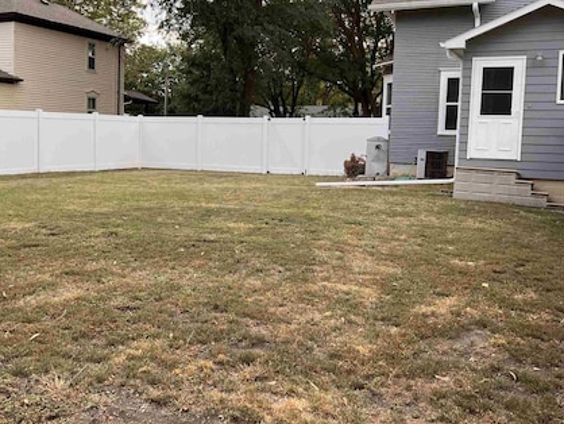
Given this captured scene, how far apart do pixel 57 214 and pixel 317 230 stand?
3.47 meters

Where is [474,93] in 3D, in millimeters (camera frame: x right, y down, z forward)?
(3266, -2033, 10254)

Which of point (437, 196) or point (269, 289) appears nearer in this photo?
point (269, 289)

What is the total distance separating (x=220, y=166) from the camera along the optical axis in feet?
54.5

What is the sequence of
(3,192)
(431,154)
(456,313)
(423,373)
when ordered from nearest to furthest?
(423,373) < (456,313) < (3,192) < (431,154)

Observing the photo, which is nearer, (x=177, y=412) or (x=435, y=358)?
(x=177, y=412)

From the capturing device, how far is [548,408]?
2822 mm

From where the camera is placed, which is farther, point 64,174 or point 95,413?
point 64,174

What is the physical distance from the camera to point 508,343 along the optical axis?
3.60 m

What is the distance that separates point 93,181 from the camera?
12.4 metres

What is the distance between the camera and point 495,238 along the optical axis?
22.3 ft

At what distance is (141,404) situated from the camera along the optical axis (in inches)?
103

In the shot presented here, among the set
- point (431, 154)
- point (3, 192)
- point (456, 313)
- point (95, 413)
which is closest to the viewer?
point (95, 413)

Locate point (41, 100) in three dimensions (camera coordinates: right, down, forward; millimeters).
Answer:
(-8894, -4106, 20619)

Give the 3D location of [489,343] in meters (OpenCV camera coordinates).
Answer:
(1.20, 0.76, 3.60)

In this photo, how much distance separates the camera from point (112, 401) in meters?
2.61

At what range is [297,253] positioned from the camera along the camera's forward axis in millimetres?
5680

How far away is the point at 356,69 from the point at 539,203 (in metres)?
18.3

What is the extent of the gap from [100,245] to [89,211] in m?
2.36

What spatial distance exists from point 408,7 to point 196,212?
8.02 m

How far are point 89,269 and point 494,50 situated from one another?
26.2ft

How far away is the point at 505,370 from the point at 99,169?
560 inches

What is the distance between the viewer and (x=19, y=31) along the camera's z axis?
19.5m
